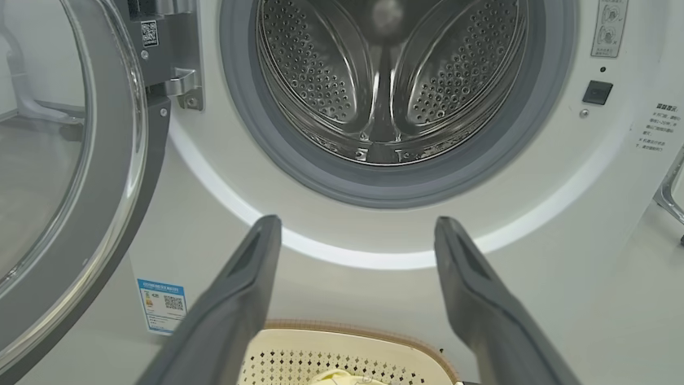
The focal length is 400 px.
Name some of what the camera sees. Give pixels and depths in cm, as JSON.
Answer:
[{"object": "drum", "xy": [392, 24], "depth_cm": 65.9}, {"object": "basket", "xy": [291, 375], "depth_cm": 53.2}]

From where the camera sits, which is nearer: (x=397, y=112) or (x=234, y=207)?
(x=234, y=207)

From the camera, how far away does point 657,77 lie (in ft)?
1.11

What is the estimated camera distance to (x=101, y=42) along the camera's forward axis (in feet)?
0.85

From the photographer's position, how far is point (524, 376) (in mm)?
64

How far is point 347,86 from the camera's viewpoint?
0.72 meters

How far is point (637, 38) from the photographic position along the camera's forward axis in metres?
0.33

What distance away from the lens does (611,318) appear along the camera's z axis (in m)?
0.76

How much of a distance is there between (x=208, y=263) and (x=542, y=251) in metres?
0.40

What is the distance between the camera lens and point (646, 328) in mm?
748

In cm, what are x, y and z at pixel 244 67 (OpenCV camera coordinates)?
(-9.4, -12.2, 38.5)

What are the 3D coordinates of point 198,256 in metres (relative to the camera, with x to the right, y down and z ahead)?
(-0.177, 0.079, 0.505)

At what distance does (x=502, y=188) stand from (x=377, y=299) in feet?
0.68

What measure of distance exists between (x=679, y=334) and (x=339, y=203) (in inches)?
29.57

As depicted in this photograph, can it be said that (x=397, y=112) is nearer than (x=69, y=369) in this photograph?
No

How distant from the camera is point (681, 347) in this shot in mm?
714

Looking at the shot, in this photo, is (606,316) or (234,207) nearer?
(234,207)

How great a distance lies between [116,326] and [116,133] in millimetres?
466
